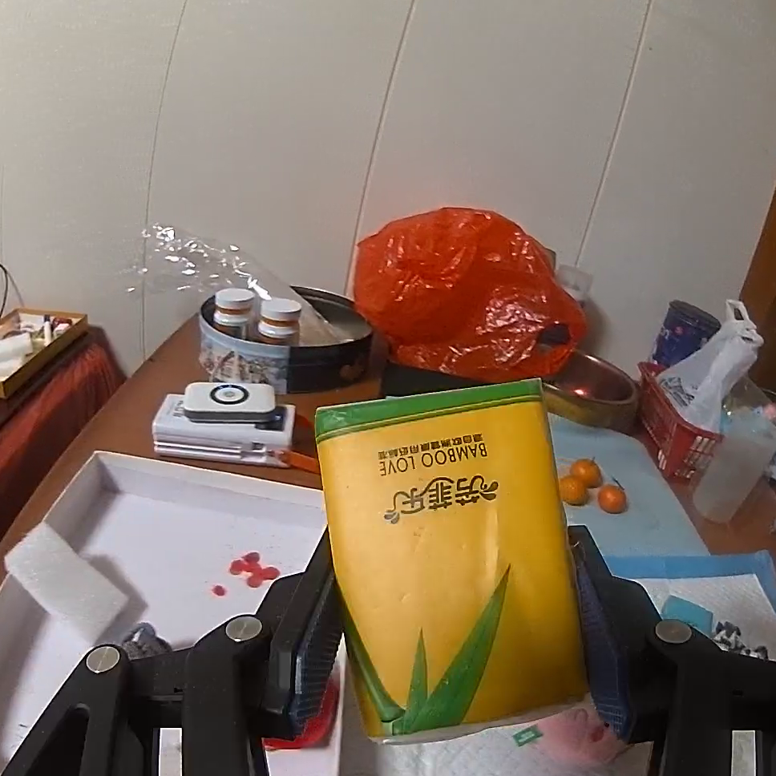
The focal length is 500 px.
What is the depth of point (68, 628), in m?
0.235
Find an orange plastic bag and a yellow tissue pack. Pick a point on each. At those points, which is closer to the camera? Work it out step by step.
Orange plastic bag: at (470, 297), depth ~ 62.1 cm
Yellow tissue pack: at (446, 562), depth ~ 9.1 cm
Compare the depths: 9.1 < 62.1
Closer: yellow tissue pack
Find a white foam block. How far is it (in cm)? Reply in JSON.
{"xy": [66, 578], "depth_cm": 25.1}
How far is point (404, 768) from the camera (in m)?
0.254
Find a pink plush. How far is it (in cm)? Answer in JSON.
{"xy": [583, 730], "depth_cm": 26.6}
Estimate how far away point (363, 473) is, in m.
0.096
